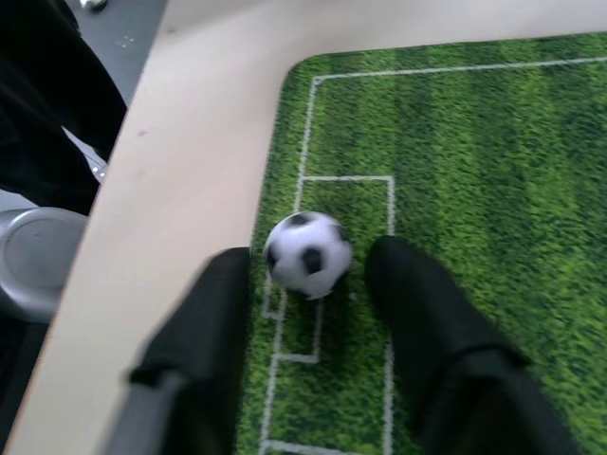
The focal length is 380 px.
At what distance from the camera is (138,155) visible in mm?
148

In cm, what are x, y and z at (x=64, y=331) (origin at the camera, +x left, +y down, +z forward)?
(7.4, 3.3, 11.7)

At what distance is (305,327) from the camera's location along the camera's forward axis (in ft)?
0.329

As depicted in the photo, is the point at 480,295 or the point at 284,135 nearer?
the point at 480,295

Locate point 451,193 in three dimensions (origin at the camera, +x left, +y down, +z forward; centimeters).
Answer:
(-4.7, -1.0, 11.3)

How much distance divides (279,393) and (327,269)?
0.036 meters

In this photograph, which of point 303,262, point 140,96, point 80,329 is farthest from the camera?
point 140,96

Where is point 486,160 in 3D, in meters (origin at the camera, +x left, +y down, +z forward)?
(-0.058, -0.021, 0.116)

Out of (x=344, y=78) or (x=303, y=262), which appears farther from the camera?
(x=344, y=78)

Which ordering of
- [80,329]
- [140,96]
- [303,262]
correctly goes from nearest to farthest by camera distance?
[303,262]
[80,329]
[140,96]

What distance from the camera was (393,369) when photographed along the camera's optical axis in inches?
3.61

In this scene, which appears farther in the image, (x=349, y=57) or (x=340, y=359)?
(x=349, y=57)

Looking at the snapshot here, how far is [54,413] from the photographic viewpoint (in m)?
0.107

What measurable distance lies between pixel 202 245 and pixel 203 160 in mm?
35

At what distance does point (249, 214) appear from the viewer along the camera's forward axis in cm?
12.4

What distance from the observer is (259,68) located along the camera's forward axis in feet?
0.517

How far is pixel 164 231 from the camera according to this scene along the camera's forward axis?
12.9 centimetres

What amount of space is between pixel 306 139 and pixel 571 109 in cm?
8.5

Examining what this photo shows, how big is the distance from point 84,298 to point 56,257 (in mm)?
243

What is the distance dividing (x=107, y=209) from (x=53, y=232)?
0.242 meters

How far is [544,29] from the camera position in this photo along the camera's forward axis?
136 millimetres

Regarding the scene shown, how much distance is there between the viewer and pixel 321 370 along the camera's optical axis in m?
0.095

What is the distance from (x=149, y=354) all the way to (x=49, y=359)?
0.247ft
